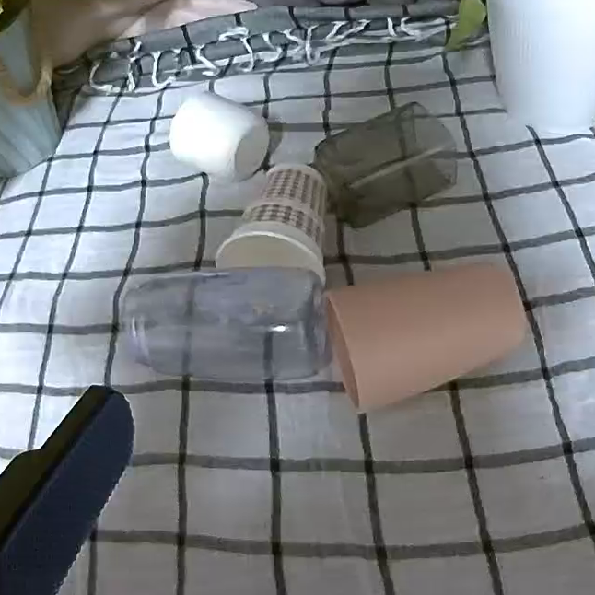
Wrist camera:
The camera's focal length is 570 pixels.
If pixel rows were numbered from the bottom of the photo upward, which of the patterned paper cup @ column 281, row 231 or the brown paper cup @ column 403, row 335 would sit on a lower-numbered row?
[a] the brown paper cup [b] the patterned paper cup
a
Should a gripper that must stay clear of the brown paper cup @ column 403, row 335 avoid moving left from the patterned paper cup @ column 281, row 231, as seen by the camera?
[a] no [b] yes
a
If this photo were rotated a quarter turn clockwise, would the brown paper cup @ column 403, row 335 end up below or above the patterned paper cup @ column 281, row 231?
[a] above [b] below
b
